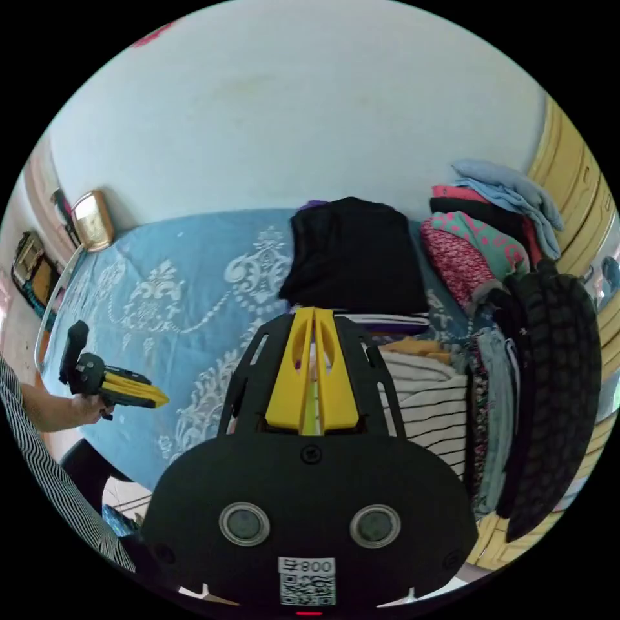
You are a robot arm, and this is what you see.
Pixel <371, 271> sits 49.5 centimetres from the camera.
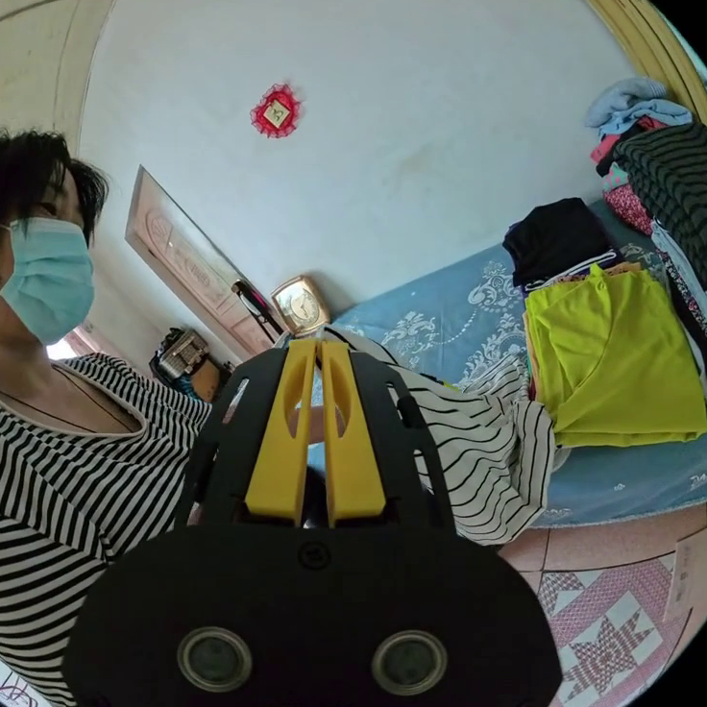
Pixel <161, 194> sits 204.2 centimetres from the camera.
